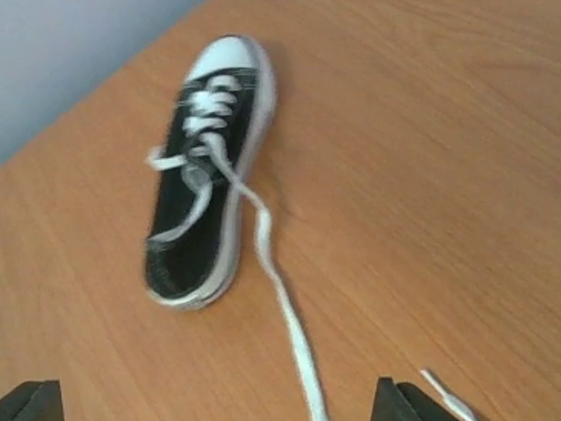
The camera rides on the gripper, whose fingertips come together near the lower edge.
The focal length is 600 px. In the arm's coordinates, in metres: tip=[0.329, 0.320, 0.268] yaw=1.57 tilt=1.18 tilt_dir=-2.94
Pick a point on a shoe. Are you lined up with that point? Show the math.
Shoe: at (228, 100)
Spot straight below the gripper: below the image
Offset right in the image ≈ -0.094 m
Offset up in the image ≈ 0.327 m
Image right, in the arm's axes = (cos(yaw), sin(yaw)) = (cos(1.57), sin(1.57)) = (0.001, 1.000)
Image up, in the arm's axes = (-sin(yaw), cos(yaw)) = (-1.000, 0.001)
Move = offset right * image right + offset up * image up = -0.094 * (0.001, 1.000) + 0.327 * (-1.000, 0.001) = (-0.327, -0.094) m
New position = tip + move = (0.329, 0.320) + (-0.327, -0.094) = (0.002, 0.226) m
Distance to move = sqrt((-0.327)^2 + (-0.094)^2) = 0.340 m
Lined up (within 0.02 m)? 0.340 >= 0.02, so no
